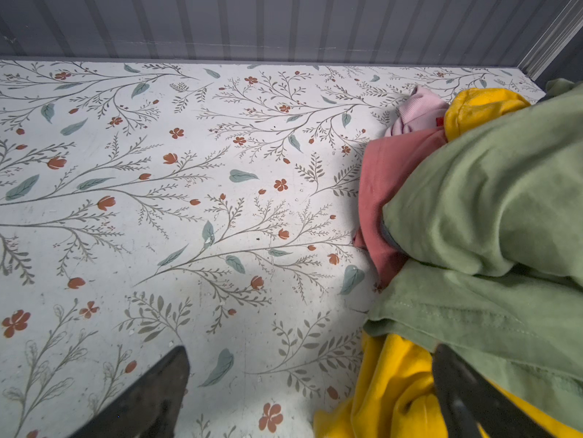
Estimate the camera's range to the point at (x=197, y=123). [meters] It's about 0.32 meters away.
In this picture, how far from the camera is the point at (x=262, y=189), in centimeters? 28 centimeters, roughly.
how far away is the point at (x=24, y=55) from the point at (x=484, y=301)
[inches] Roughly 24 inches in a straight line.
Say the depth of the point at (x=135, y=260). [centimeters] Maybe 23 centimeters.
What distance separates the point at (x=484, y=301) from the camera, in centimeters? 15 centimeters or so.
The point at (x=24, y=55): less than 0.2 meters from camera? No
